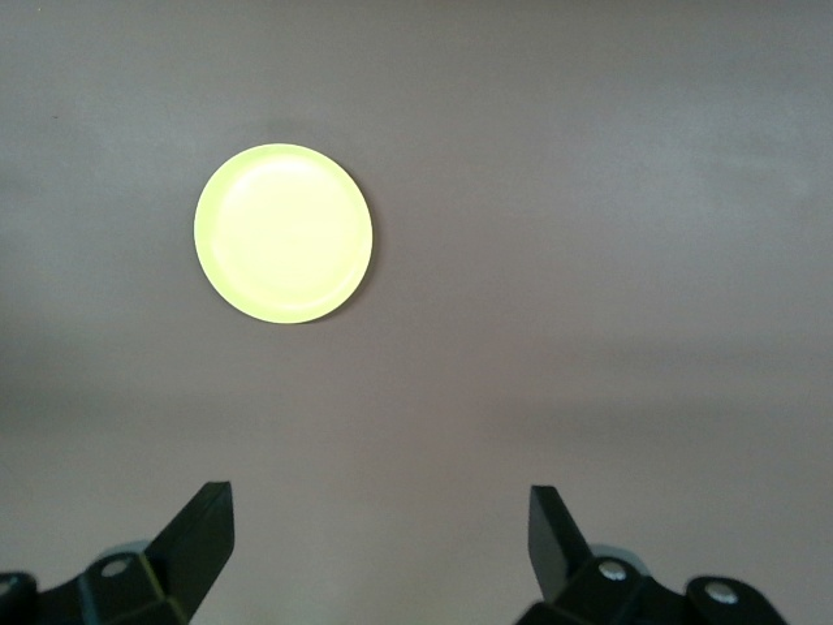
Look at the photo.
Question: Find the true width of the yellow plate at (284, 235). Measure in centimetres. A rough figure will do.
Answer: About 19 cm.

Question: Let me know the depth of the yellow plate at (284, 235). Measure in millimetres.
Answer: It's roughly 533 mm from the lens.

